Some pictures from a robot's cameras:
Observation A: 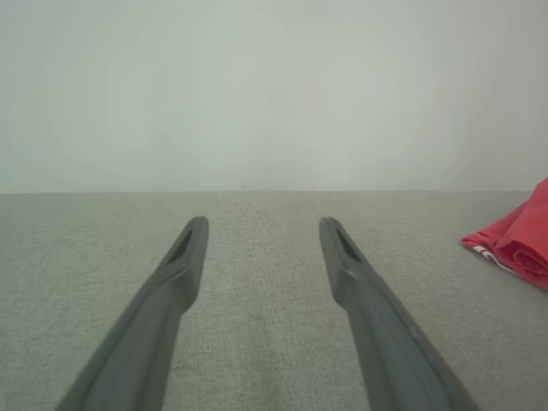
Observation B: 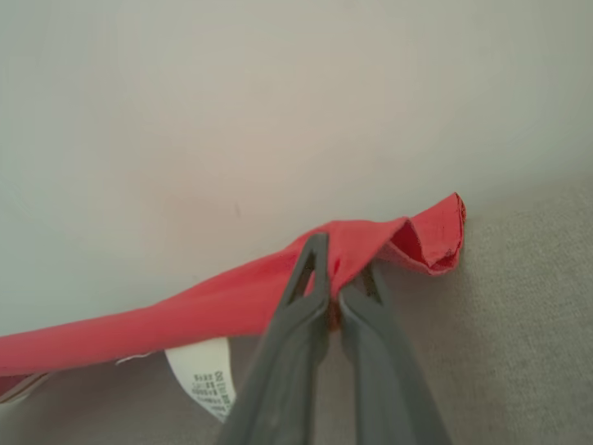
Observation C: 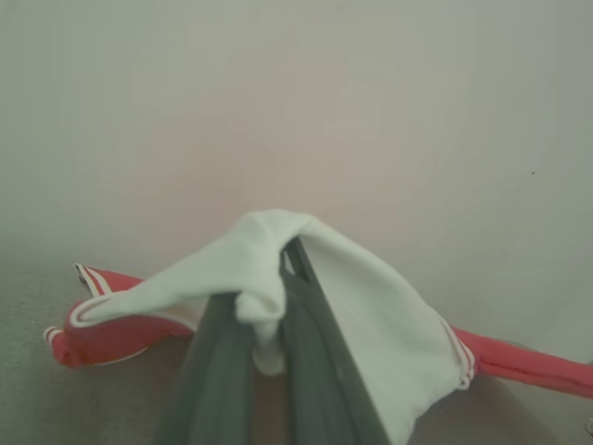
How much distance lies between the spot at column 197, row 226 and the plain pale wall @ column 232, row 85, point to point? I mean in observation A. 43.9 cm
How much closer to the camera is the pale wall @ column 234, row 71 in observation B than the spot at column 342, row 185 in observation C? 7.0 cm
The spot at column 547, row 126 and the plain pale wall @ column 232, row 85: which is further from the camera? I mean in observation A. The spot at column 547, row 126
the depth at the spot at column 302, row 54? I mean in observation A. 48.2 cm
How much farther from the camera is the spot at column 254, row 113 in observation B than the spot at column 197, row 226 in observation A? 31.5 cm
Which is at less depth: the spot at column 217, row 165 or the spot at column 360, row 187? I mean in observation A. The spot at column 217, row 165
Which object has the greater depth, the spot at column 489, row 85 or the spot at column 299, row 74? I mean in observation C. The spot at column 489, row 85
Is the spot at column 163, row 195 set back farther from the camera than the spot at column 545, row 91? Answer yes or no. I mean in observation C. No
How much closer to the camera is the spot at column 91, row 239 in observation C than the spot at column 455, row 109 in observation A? 21.4 cm
